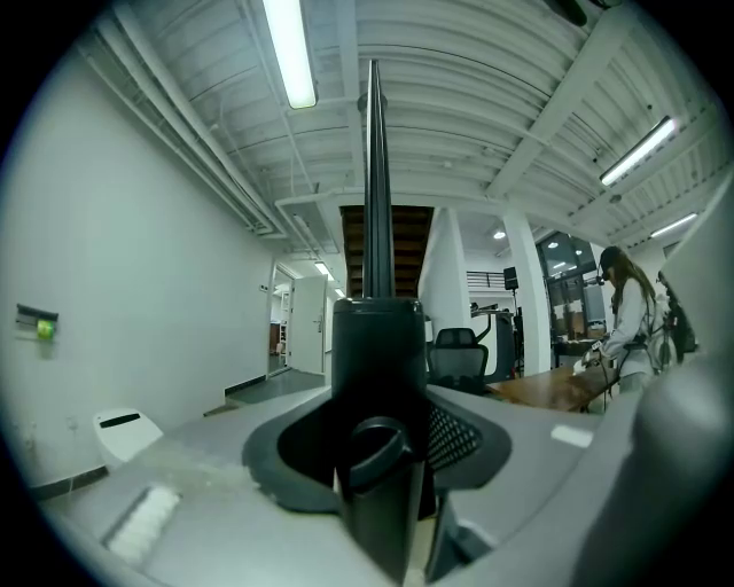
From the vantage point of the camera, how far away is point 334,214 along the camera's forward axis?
202.5 centimetres

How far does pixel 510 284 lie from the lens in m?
2.092

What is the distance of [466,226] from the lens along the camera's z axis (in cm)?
249.9

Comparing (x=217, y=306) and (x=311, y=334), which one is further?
(x=311, y=334)

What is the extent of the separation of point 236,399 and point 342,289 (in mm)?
2660

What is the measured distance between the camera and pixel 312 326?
3264mm

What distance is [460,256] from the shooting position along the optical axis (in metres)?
1.743

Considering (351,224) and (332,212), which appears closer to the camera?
(332,212)

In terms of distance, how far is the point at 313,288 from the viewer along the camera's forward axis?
3.434 meters

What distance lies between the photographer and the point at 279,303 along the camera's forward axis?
359.4 centimetres

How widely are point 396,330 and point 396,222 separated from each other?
245.6 cm

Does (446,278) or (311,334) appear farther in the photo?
(311,334)

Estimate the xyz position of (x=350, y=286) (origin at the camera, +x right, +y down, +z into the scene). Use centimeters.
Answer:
(-34.0, -15.7, 294.8)

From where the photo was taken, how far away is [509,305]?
3.599 m

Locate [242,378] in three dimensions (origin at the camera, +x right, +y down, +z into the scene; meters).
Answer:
(-1.731, 1.139, 1.904)

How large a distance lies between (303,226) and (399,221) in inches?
52.18

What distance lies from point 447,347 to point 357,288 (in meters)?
1.981

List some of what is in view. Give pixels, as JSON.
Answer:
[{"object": "black frame post", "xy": [376, 206]}, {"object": "person", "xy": [624, 310]}]
